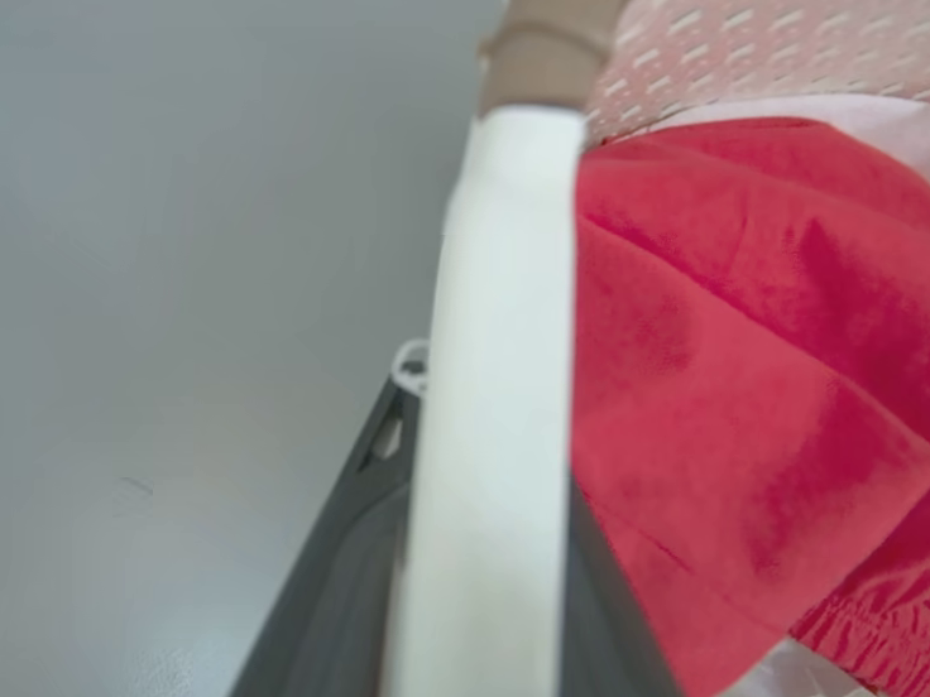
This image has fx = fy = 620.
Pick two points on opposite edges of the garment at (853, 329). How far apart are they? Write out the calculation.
Actual span: about 14.0 cm
Edge pixels: (845, 669), (860, 97)
Span in the image = sqrt((860 - 845)^2 + (669 - 97)^2) = 572 px
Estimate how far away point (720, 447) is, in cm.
11.3
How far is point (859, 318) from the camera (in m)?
0.126
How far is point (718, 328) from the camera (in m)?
0.114
